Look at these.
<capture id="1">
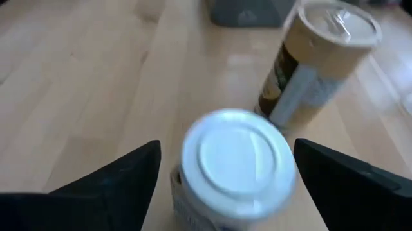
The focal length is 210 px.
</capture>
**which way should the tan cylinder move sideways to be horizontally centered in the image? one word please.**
left

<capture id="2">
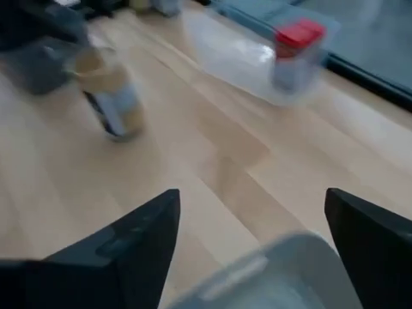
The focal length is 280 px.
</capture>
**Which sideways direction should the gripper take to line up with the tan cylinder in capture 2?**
left

